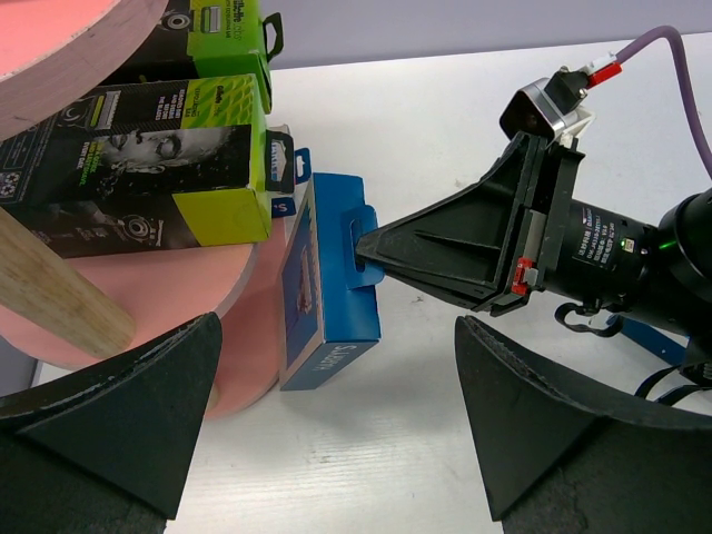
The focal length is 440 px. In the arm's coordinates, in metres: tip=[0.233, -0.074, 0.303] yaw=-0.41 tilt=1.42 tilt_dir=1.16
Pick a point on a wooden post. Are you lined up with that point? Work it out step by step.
Wooden post: at (42, 289)
Where the gripper would land, going straight down: (355, 452)
Offset right in the picture ≈ -0.127 m
Offset up in the picture ≈ 0.024 m
Picture right, in the arm's axes = (cos(yaw), sin(yaw)) = (cos(-0.41), sin(-0.41)) = (0.917, -0.399)
Picture up, in the arm's axes = (-sin(yaw), cos(yaw)) = (0.399, 0.917)
Move = offset right × picture right + offset up × picture up = -0.127 × (0.917, -0.399) + 0.024 × (0.399, 0.917) = (-0.107, 0.073) m
Goal = tip + move = (0.233, -0.074) + (-0.107, 0.073) = (0.126, -0.001) m
Distance to move = √((-0.107)² + 0.073²) = 0.130 m
Lined up (within 0.02 m)? 0.130 ≥ 0.02, so no
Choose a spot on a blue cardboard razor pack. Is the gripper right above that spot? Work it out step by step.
Blue cardboard razor pack: at (332, 327)
Where the gripper would land, going straight down: (355, 452)
Offset right in the picture ≈ -0.009 m
Offset up in the picture ≈ 0.034 m
Picture right, in the arm's axes = (cos(yaw), sin(yaw)) = (cos(-0.41), sin(-0.41)) = (0.917, -0.399)
Picture up, in the arm's axes = (-sin(yaw), cos(yaw)) = (0.399, 0.917)
Move = offset right × picture right + offset up × picture up = -0.009 × (0.917, -0.399) + 0.034 × (0.399, 0.917) = (0.005, 0.035) m
Goal = tip + move = (0.233, -0.074) + (0.005, 0.035) = (0.238, -0.039) m
Distance to move = √(0.005² + 0.035²) = 0.035 m
Lined up (within 0.02 m)? 0.035 ≥ 0.02, so no
